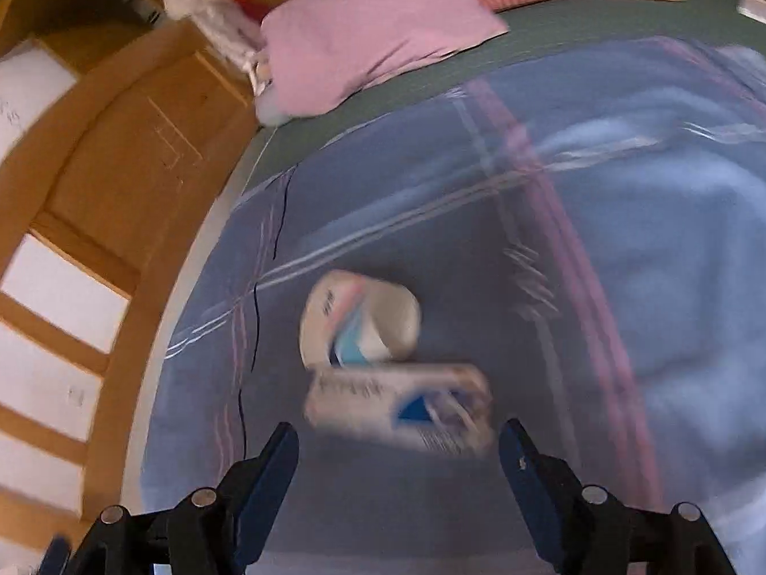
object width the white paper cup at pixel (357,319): 7.1 centimetres
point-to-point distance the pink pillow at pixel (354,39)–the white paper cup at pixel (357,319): 64.6 centimetres
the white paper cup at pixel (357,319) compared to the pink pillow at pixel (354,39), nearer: the white paper cup
